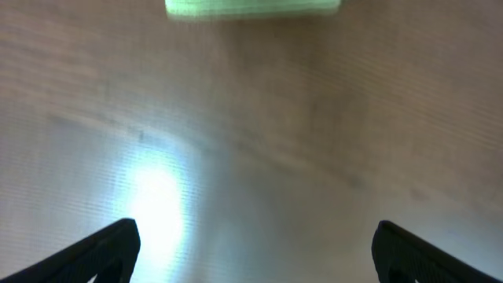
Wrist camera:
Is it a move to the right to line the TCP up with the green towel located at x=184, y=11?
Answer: No
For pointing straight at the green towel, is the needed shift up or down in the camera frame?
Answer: Up
